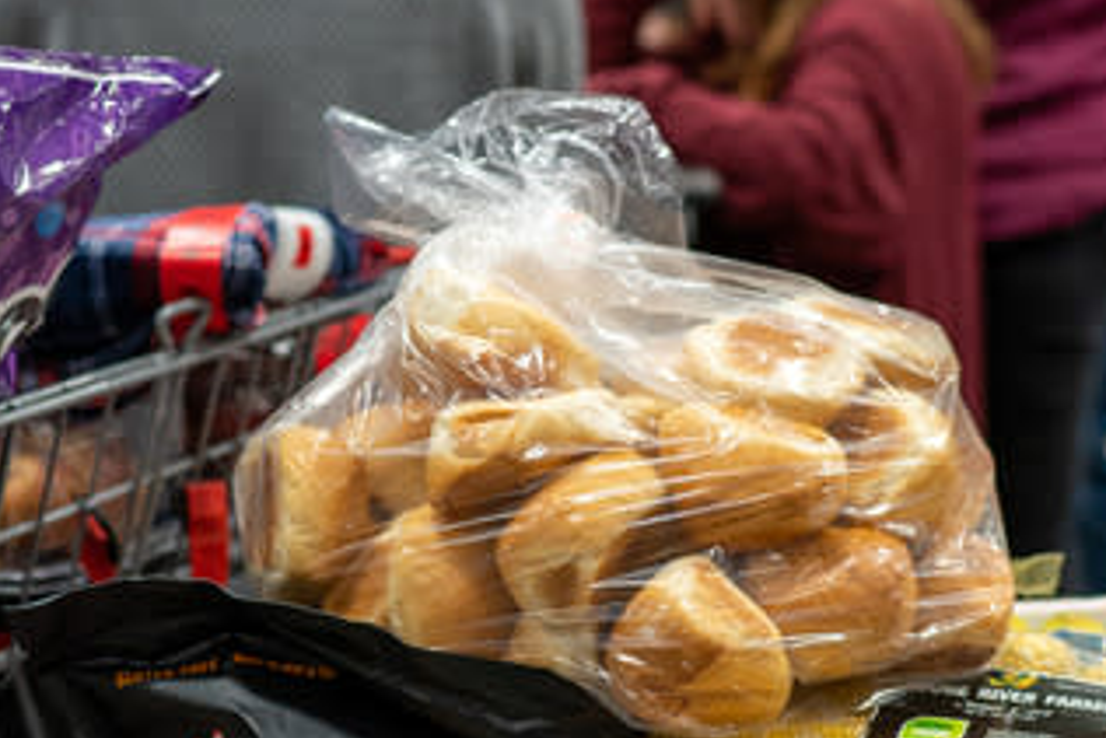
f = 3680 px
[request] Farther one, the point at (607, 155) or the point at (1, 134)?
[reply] The point at (607, 155).
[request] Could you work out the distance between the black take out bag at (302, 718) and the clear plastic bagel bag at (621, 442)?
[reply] 15 centimetres.
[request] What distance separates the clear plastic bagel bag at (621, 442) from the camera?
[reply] 132 centimetres.
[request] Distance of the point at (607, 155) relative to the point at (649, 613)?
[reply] 26 centimetres.
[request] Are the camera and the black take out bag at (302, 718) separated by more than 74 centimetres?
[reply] Yes.
